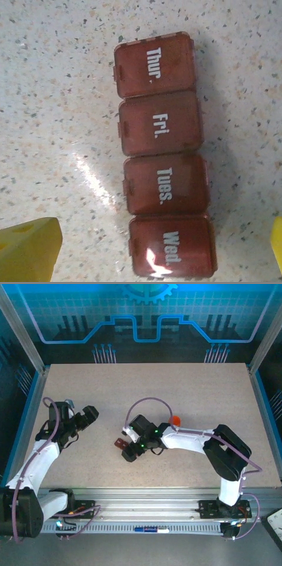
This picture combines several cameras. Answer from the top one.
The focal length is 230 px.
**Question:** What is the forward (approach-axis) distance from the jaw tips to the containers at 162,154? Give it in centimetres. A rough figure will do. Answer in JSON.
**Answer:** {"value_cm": 3}

